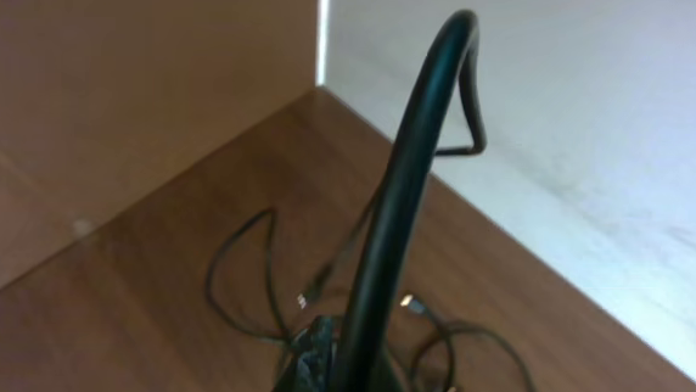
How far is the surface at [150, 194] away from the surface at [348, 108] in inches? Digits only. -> 13.4
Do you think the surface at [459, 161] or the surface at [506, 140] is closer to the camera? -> surface at [506, 140]
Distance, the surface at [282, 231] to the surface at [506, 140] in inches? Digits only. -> 12.4
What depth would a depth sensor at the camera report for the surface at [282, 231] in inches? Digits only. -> 21.7
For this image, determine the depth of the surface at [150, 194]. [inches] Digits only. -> 22.3
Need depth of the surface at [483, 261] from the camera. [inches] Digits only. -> 21.7
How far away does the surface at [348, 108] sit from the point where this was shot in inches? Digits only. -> 26.8
